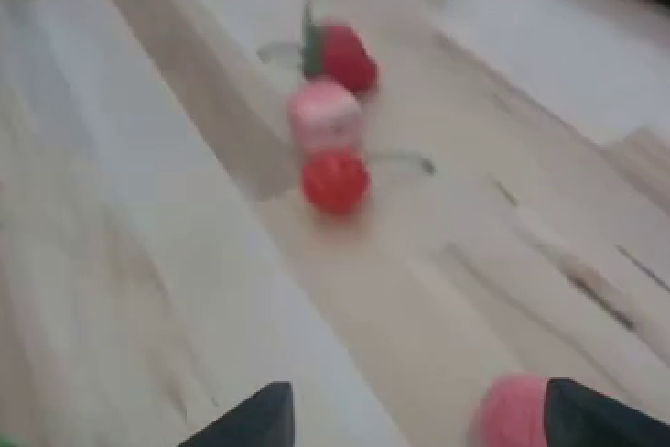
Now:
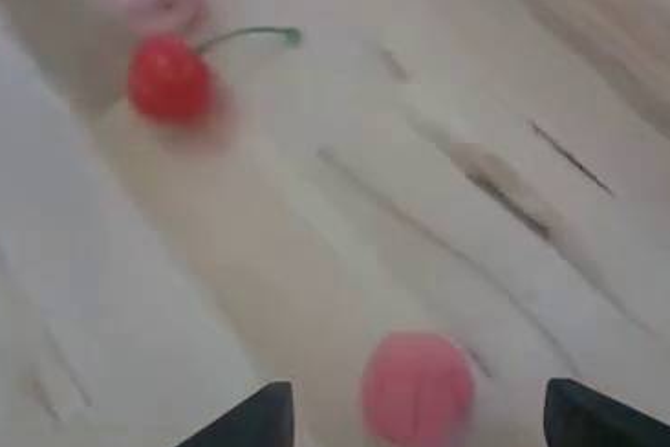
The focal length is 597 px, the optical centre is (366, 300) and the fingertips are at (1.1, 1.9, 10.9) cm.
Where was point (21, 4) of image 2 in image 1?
[213, 123]
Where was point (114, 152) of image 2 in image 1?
[272, 229]
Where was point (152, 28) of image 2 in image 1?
[324, 144]
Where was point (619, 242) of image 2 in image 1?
out of view
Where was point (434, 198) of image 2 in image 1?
[539, 290]
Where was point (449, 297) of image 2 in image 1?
[548, 364]
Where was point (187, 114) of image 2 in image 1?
[342, 207]
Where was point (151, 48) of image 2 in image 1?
[325, 155]
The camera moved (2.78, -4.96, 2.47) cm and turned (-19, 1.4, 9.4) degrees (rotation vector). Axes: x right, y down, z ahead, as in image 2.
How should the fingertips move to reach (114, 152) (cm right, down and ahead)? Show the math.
In image 1: (272, 229)
Lens distortion: small
Without the rotation = (272, 229) rotated by (19, -1.4, -9.4) degrees = (218, 32)
Parallax in y = 32 − 152 = -120 px
Pixels from centre = 32 − 300 = -268 px
Depth = (focal length × move down − pixels from centre × move ahead) ÷ parallax = (597 × (-4.96) − (-268) × 2.47) ÷ (-120) = (-2961.12 − (-661.96)) ÷ (-120) = -2299.16 ÷ (-120) = 19.2 cm
Right of the camera = (x − centre x) × depth ÷ focal length = (114 − 366) × 19.2 ÷ 597 = -8.1 cm
Down from the camera = (y − centre y) × depth ÷ focal length = (152 − 300) × 19.2 ÷ 597 = -4.8 cm
Offset = (right, down, depth) − fingertips = (-8.1, -4.8, 19.2) − (1.1, 1.9, 10.9) = (-9.2, -6.7, 8.3) cm
Between the fingers? no
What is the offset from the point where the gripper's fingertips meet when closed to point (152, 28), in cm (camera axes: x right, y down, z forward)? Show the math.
In image 1: (324, 144)
Lens distortion: small
Without the rotation = (324, 144) rotated by (19, -1.4, -9.4) degrees = (254, -85)
Parallax in y = -85 − 28 = -113 px
Pixels from centre = -85 − 300 = -385 px
Depth = (focal length × move down − pixels from centre × move ahead) ÷ parallax = (597 × (-4.96) − (-385) × 2.47) ÷ (-113) = (-2961.12 − (-950.95)) ÷ (-113) = -2010.17 ÷ (-113) = 17.8 cm
Right of the camera = (x − centre x) × depth ÷ focal length = (152 − 366) × 17.8 ÷ 597 = -6.4 cm
Down from the camera = (y − centre y) × depth ÷ focal length = (28 − 300) × 17.8 ÷ 597 = -8.1 cm
Offset = (right, down, depth) − fingertips = (-6.4, -8.1, 17.8) − (1.1, 1.9, 10.9) = (-7.5, -10.0, 6.9) cm
Between the fingers? no
